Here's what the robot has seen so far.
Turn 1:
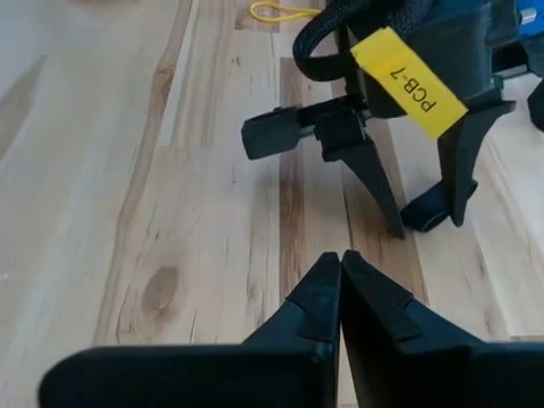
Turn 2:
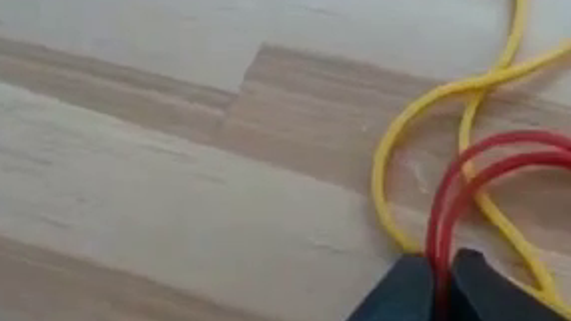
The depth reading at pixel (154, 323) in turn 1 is 20.0 centimetres.
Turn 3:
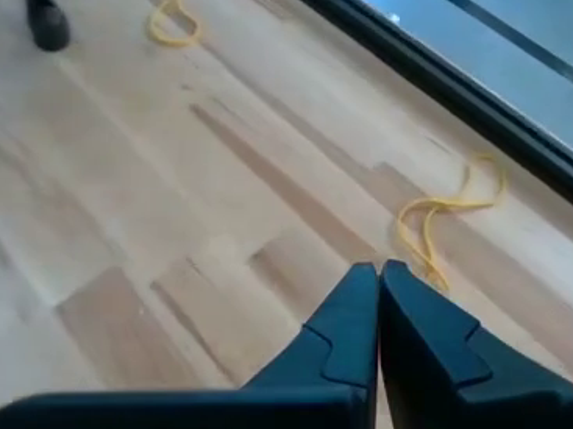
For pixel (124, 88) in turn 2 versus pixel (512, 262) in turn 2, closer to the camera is pixel (512, 262) in turn 2.
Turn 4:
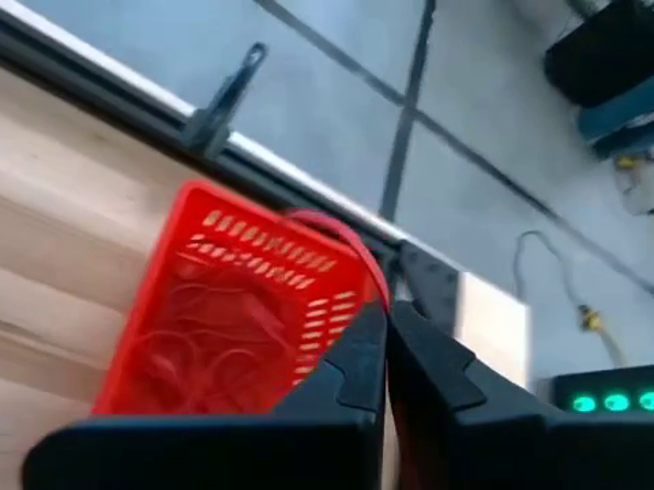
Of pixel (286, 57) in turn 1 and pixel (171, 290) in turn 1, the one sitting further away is pixel (286, 57) in turn 1.
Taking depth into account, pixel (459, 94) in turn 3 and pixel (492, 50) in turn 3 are 153.4 centimetres apart.
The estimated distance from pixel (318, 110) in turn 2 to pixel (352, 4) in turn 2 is 2.8 centimetres.
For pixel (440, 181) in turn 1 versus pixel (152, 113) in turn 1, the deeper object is pixel (152, 113) in turn 1.
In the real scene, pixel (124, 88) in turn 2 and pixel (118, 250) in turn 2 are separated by 3.6 centimetres, point to point.
